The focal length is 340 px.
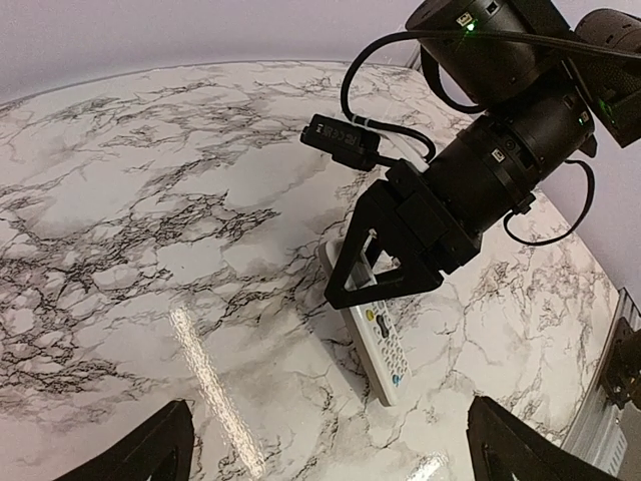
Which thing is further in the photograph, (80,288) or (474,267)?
(474,267)

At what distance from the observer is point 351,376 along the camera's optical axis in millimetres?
257

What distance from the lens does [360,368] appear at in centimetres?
26.4

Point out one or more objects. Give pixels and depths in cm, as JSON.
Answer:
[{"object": "remote control", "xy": [383, 353], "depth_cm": 23.3}]

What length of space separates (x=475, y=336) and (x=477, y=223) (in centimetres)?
18.6

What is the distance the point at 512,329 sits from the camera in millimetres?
344

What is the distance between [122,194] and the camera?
0.28 metres

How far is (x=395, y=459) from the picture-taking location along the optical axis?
225 mm

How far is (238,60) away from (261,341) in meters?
0.50

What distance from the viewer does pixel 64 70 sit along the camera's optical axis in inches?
13.67

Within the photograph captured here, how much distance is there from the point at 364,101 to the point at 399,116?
66mm

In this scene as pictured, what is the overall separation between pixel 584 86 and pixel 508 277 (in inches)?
12.11

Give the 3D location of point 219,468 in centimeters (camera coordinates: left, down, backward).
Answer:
(7.2, 14.8, -18.6)

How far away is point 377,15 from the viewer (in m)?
0.59

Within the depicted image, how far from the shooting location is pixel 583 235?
0.56m

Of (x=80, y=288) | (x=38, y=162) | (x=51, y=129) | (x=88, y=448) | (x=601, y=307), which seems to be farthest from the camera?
(x=601, y=307)

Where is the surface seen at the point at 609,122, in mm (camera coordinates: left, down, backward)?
(-150, -66, -127)

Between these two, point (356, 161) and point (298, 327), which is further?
point (298, 327)
